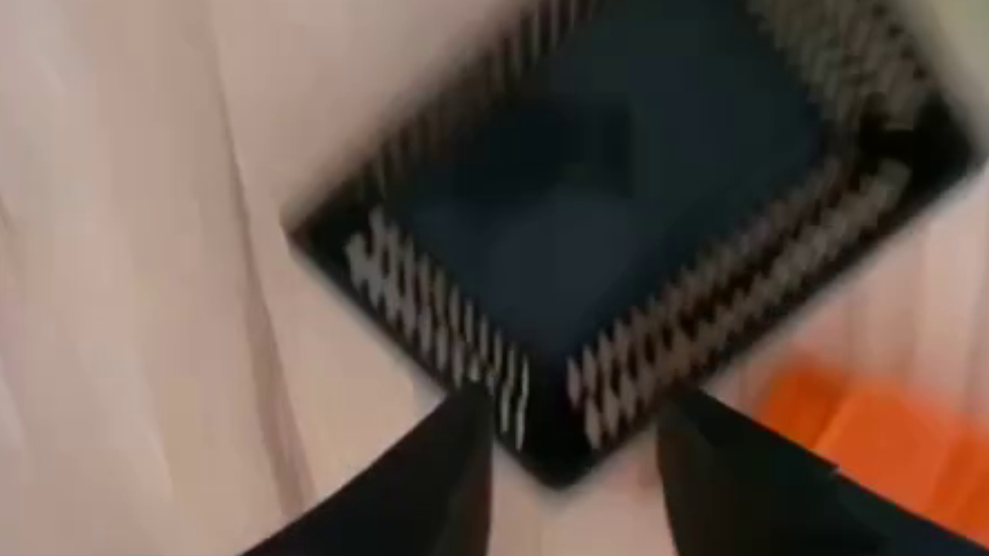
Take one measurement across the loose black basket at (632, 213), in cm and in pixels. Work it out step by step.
Actual size ≈ 12.3 cm
Opposite edges: (515, 10), (771, 329)
Size in pixels = √((771 - 515)² + (329 - 10)²) = 409 px
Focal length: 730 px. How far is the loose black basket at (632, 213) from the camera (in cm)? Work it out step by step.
Distance = focal length × actual size / size in pixels = 730 × 12.3 / 409 = 22.0 cm
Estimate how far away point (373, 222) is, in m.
0.220
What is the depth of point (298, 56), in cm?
22.3
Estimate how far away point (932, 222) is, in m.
0.254
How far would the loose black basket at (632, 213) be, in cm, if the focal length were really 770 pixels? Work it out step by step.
Distance = focal length × actual size / size in pixels = 770 × 12.3 / 409 = 23.2 cm
